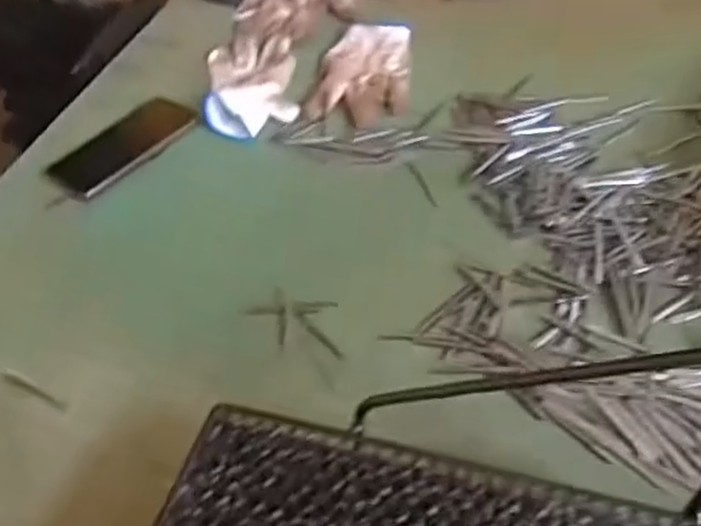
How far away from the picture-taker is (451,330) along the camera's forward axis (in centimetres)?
59.0

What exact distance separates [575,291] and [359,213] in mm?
218

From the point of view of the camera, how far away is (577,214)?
25.87 inches

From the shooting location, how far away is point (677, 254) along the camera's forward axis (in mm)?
620

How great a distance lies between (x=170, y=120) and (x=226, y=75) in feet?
0.313

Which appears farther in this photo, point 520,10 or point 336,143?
point 520,10

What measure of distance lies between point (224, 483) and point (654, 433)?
30.7 cm

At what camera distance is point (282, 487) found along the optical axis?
16.66 inches

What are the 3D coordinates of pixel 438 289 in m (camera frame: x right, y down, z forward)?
(0.078, 0.023, 0.625)

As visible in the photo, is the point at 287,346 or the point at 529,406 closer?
the point at 529,406

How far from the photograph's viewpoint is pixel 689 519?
40.4 centimetres

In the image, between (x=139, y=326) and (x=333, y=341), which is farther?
(x=139, y=326)

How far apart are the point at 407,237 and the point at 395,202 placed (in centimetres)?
4.4

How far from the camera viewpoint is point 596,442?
0.514 metres

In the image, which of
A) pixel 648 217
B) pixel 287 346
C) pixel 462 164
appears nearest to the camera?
pixel 287 346

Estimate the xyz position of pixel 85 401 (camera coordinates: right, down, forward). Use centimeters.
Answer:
(-21.0, 11.0, 56.1)

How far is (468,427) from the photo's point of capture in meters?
0.516

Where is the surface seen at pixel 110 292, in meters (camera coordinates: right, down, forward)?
(-0.233, 0.028, 0.686)

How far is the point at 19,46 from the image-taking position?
172.9 centimetres

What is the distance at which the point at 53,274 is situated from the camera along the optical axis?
0.694 meters

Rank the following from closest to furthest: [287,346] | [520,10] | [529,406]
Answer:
[529,406], [287,346], [520,10]

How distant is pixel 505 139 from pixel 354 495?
1.470 feet

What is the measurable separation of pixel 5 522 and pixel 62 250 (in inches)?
10.66
